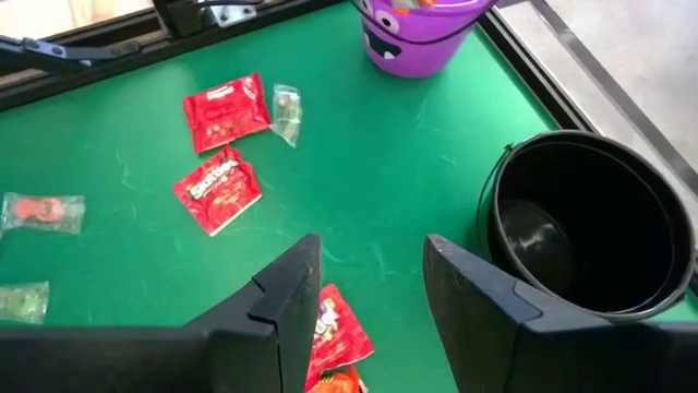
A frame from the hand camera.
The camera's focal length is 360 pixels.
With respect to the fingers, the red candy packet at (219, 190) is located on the left.
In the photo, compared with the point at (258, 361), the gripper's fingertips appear higher.
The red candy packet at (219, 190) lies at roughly 0.37 meters from the camera.
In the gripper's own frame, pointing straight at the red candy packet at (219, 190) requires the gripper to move down.
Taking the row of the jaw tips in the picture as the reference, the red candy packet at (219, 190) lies above it.
